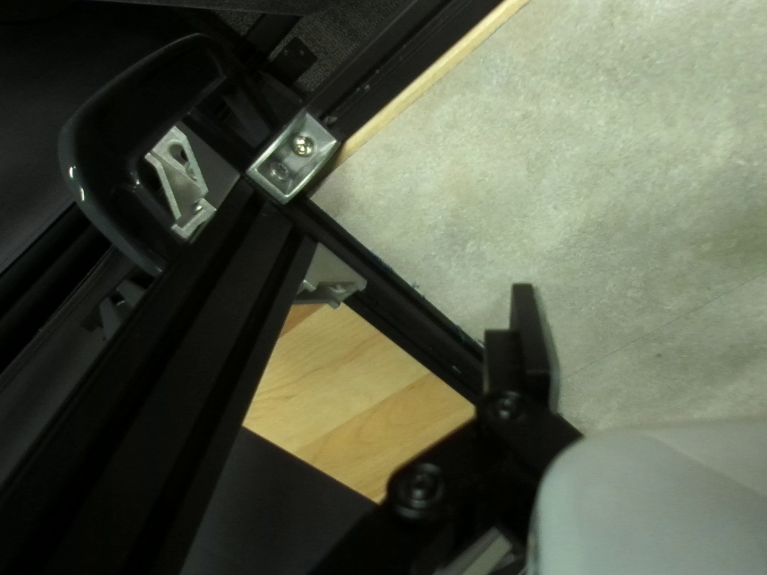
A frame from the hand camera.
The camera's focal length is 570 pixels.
Compute the depth of the metal bracket in camera coordinates. Tell me briefly.
Answer:
Roughly 229 millimetres.
From end to end, how long is the metal bracket? Answer in a sentence.
Answer:
I'd put the metal bracket at 35 millimetres.
